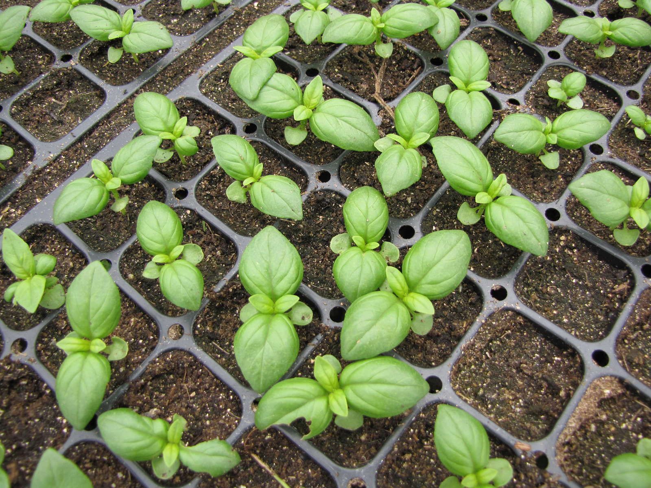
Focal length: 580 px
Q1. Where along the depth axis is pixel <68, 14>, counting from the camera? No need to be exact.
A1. 267 millimeters

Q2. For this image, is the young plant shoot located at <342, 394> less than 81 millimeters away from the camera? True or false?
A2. false

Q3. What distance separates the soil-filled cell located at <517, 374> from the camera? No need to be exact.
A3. 225 millimeters

